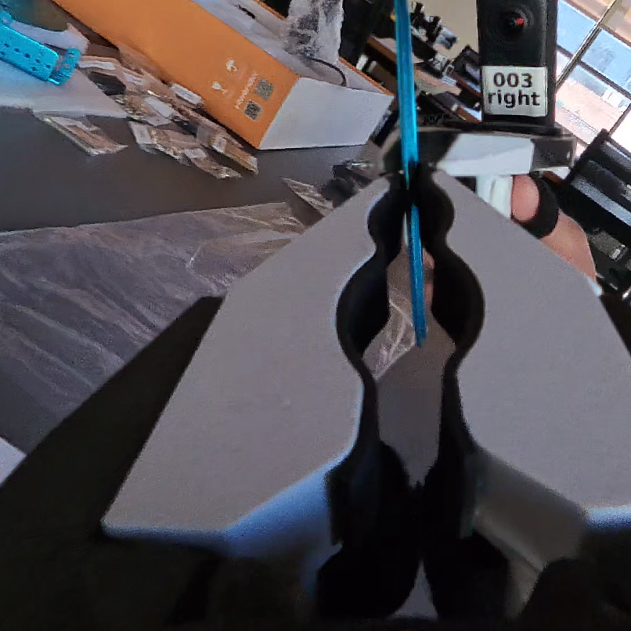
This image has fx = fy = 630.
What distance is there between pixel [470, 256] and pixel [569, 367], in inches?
1.1 in.
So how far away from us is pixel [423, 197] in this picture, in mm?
121 mm.
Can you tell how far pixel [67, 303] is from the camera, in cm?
31.8 cm.
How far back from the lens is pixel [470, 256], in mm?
101 mm.
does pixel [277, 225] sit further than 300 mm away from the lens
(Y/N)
Y.
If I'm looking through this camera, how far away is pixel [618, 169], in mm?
2194 mm.
